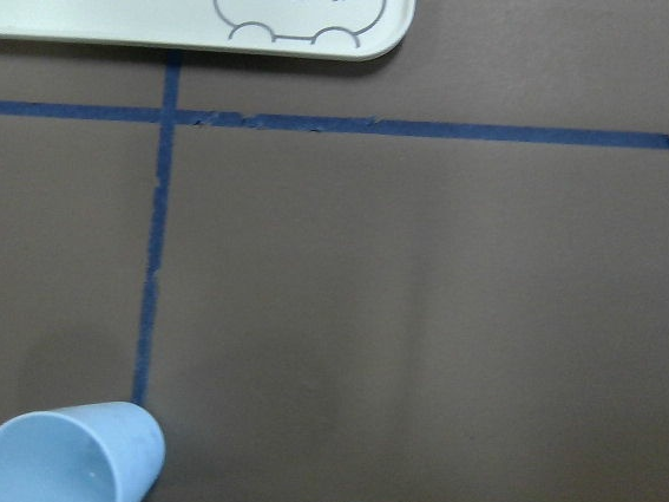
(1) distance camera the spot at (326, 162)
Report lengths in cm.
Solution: It's about 34.0 cm away.
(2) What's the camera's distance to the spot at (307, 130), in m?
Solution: Depth: 0.343 m.
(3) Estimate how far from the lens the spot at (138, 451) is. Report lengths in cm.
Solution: That's 29.4 cm.
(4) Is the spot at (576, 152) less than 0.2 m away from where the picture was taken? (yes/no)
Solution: No.
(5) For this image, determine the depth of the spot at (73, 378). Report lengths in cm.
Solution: Maybe 34.1 cm.
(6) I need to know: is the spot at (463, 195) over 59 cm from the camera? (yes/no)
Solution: No.
